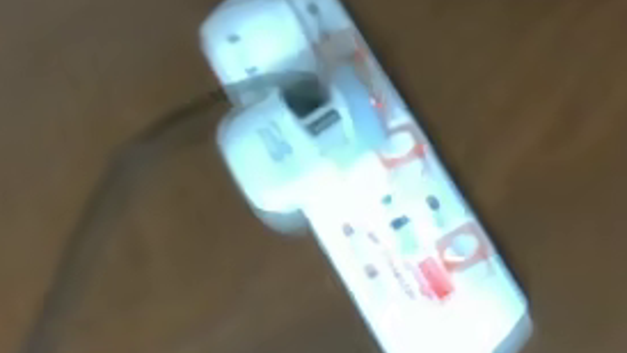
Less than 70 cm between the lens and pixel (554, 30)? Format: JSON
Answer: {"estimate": true}
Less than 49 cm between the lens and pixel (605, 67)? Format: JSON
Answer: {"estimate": true}
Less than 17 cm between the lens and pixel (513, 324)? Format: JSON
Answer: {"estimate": false}
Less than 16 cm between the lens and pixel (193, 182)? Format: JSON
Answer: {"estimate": false}
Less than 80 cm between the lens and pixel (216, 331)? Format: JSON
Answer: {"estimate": true}
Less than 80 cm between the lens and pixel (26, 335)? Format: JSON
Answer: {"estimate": true}
